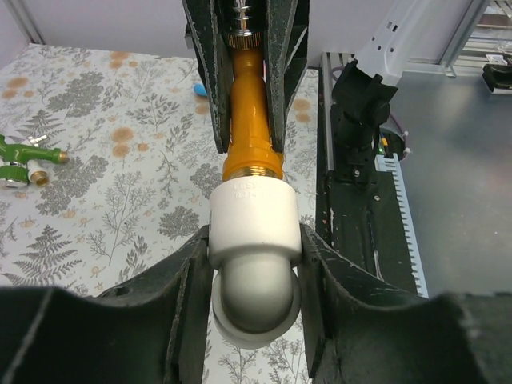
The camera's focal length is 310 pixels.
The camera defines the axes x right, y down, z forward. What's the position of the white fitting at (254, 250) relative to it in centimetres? (-0.2, 2.0, 10.8)
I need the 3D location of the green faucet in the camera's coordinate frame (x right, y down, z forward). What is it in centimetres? (-38.2, -5.5, 49.2)
